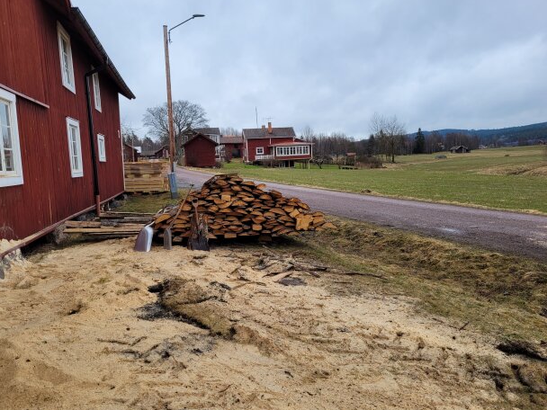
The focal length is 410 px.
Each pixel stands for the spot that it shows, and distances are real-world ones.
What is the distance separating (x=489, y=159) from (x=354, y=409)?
6931 centimetres

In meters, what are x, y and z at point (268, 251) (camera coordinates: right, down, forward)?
(-0.10, 0.93, 8.22)

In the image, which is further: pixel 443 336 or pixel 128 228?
pixel 128 228

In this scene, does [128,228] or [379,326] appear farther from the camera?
[128,228]

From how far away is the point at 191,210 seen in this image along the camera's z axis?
8206mm

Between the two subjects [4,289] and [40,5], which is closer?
[4,289]

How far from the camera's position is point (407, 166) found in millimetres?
60552

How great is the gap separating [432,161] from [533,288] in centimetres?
6937

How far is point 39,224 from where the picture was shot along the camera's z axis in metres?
7.48

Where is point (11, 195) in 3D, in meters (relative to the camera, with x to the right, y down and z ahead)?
(-4.10, -0.15, 6.30)

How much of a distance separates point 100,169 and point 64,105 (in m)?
3.84

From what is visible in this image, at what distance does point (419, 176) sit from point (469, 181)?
22.6 feet

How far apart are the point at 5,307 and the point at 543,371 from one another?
17.6ft

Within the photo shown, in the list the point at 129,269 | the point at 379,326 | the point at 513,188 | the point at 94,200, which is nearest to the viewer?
the point at 379,326

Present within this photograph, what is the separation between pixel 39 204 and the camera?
754cm

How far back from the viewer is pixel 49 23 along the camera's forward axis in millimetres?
9213

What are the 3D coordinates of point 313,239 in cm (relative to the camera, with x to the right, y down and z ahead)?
(97, 85, 1008)

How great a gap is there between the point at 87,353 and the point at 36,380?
1.54 feet

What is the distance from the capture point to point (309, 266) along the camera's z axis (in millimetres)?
7023

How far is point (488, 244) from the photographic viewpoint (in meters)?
8.62

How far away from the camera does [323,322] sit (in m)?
4.48

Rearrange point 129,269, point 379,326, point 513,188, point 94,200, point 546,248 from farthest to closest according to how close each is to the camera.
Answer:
point 513,188 → point 94,200 → point 546,248 → point 129,269 → point 379,326

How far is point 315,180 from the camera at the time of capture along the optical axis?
1204 inches
